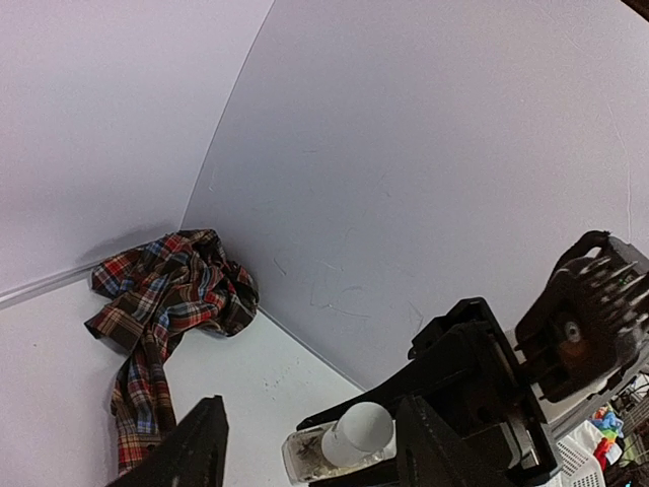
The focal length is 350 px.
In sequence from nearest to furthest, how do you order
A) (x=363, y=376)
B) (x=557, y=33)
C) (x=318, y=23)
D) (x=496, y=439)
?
1. (x=496, y=439)
2. (x=557, y=33)
3. (x=318, y=23)
4. (x=363, y=376)

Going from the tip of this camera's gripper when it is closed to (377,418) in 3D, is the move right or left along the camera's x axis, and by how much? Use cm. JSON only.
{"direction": "right", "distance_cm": 2.2}

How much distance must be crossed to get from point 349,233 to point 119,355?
492 mm

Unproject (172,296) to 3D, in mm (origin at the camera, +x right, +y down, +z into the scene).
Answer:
(-253, 105, 569)

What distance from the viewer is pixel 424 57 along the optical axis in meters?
0.537

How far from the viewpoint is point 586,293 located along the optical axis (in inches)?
2.92

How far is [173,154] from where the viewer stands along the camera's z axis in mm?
710

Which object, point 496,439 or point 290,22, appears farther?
point 290,22

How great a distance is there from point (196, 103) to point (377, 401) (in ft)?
2.312

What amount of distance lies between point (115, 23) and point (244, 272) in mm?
566

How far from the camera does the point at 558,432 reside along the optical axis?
0.546 metres

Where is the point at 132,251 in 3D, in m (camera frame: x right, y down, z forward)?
(-0.368, 0.027, 0.626)

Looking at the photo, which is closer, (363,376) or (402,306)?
(402,306)

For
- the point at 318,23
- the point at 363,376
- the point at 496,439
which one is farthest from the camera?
the point at 363,376

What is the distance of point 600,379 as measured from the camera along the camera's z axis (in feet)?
0.232

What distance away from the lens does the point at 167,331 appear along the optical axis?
0.550 meters

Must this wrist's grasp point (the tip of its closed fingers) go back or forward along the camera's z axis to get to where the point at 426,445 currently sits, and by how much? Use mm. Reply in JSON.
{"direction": "back", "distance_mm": 25}

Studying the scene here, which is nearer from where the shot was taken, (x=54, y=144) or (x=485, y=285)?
(x=54, y=144)

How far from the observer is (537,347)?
98 millimetres

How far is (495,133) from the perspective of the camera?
51.7cm

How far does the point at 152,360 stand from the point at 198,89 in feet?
1.738

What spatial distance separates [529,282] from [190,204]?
2.619 feet

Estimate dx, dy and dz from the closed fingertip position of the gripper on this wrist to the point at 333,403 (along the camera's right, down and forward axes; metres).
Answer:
(0.034, 0.284, 0.552)

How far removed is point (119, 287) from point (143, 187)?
0.229 meters

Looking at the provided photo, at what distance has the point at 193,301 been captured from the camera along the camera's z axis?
60.3 cm

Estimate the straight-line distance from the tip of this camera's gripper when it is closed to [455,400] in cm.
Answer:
8.0

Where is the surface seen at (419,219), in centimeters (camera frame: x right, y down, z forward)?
(19.0, -3.3, 61.6)
